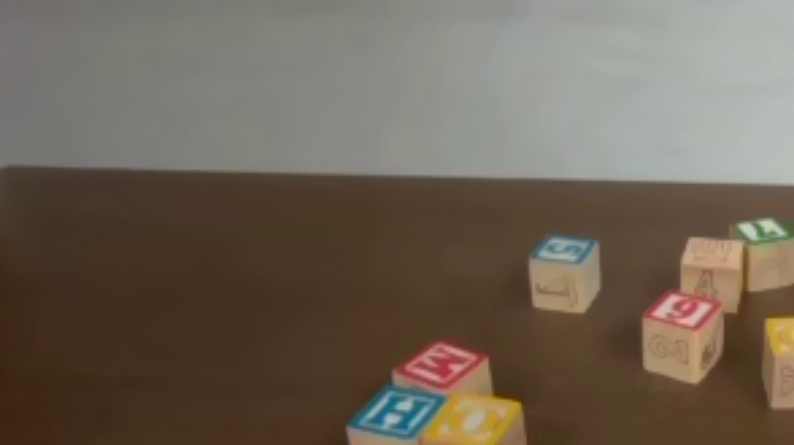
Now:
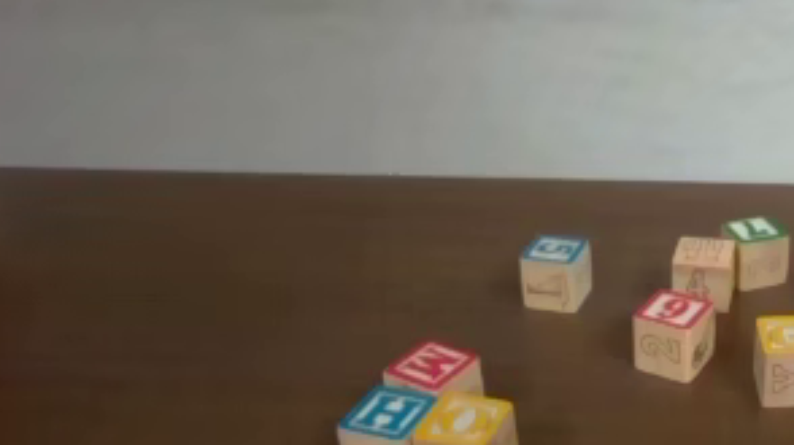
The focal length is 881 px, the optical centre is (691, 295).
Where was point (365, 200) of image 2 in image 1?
[375, 200]
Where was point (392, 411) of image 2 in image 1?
[402, 410]
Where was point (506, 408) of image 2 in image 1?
[515, 408]
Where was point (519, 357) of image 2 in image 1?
[528, 357]
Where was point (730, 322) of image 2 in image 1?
[738, 323]
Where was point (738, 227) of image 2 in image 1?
[747, 228]
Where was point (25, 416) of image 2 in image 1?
[37, 414]
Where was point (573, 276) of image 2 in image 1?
[582, 277]
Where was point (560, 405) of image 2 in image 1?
[568, 406]
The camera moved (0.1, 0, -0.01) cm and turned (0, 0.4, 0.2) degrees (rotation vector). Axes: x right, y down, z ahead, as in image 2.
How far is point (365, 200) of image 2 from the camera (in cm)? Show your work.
Same point in image 1: (375, 200)
Lens distortion: small
Without the rotation = (375, 200) rotated by (0, -0.4, -0.2) degrees = (368, 201)
Disparity in x = 368 - 365 = 3 px, too small to triangulate
Depth ≈ 59.9 cm
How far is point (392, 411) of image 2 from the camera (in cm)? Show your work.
Same point in image 1: (402, 410)
Lens distortion: small
Without the rotation = (402, 410) rotated by (0, -0.4, -0.2) degrees = (396, 411)
Disparity in x = 396 - 392 = 4 px, too small to triangulate
Depth ≈ 34.8 cm
